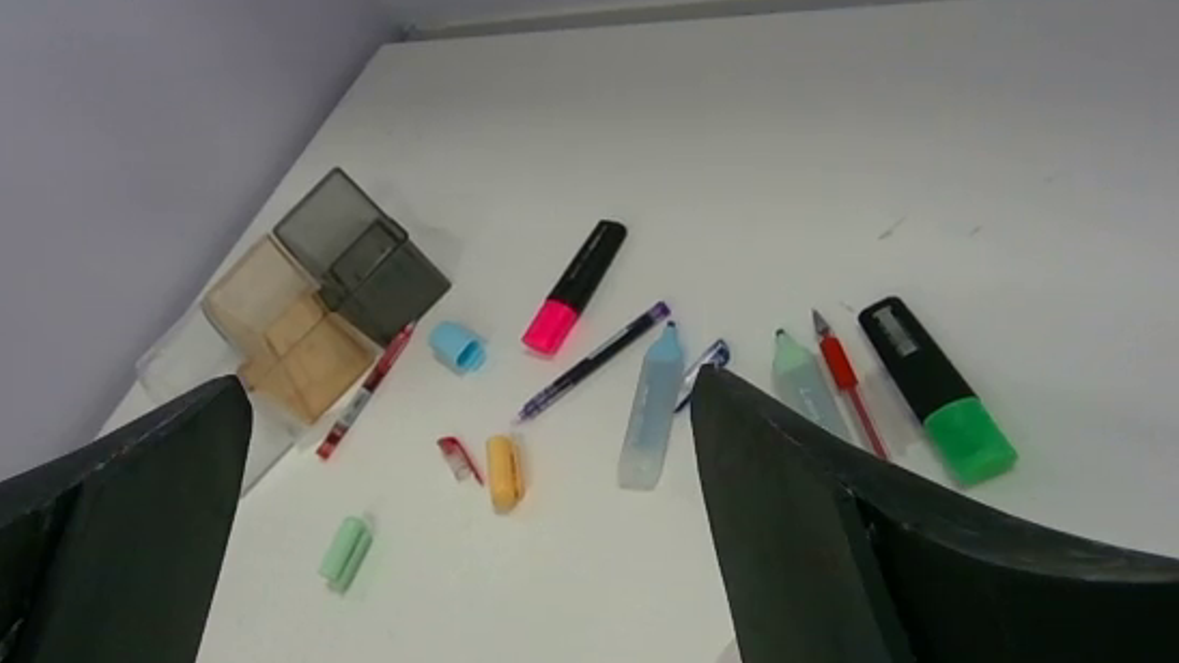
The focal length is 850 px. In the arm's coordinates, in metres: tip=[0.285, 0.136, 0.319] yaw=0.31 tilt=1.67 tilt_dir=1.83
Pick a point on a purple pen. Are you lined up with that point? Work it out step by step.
Purple pen: at (659, 311)
Going straight down, the gripper lands: below the image
Offset right in the image ≈ -0.043 m
Offset up in the image ≈ 0.268 m
Image right, in the arm's axes = (cos(yaw), sin(yaw)) = (cos(0.31), sin(0.31)) = (0.952, 0.305)
Image up, in the arm's axes = (-sin(yaw), cos(yaw)) = (-0.305, 0.952)
Move = offset right × image right + offset up × image up = -0.043 × (0.952, 0.305) + 0.268 × (-0.305, 0.952) = (-0.123, 0.242) m
Target = tip + move = (0.285, 0.136) + (-0.123, 0.242) = (0.162, 0.378) m
Distance to move = √((-0.123)² + 0.242²) = 0.271 m
Lined up (within 0.02 m)? 0.271 ≥ 0.02, so no
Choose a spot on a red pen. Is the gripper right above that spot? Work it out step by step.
Red pen: at (831, 347)
Going straight down, the gripper lands: below the image
Offset right in the image ≈ 0.043 m
Offset up in the image ≈ 0.199 m
Image right, in the arm's axes = (cos(yaw), sin(yaw)) = (cos(0.31), sin(0.31)) = (0.952, 0.305)
Image up, in the arm's axes = (-sin(yaw), cos(yaw)) = (-0.305, 0.952)
Move = offset right × image right + offset up × image up = 0.043 × (0.952, 0.305) + 0.199 × (-0.305, 0.952) = (-0.020, 0.203) m
Target = tip + move = (0.285, 0.136) + (-0.020, 0.203) = (0.265, 0.339) m
Distance to move = √((-0.020)² + 0.203²) = 0.204 m
Lined up (within 0.02 m)? 0.204 ≥ 0.02, so no
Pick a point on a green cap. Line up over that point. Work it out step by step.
Green cap: at (964, 433)
Going straight down, the gripper lands: below the image
Offset right in the image ≈ 0.083 m
Offset up in the image ≈ 0.127 m
Image right, in the arm's axes = (cos(yaw), sin(yaw)) = (cos(0.31), sin(0.31)) = (0.952, 0.305)
Image up, in the arm's axes = (-sin(yaw), cos(yaw)) = (-0.305, 0.952)
Move = offset right × image right + offset up × image up = 0.083 × (0.952, 0.305) + 0.127 × (-0.305, 0.952) = (0.040, 0.146) m
Target = tip + move = (0.285, 0.136) + (0.040, 0.146) = (0.325, 0.282) m
Distance to move = √(0.040² + 0.146²) = 0.151 m
Already lined up (within 0.02 m)? 0.151 ≥ 0.02, so no
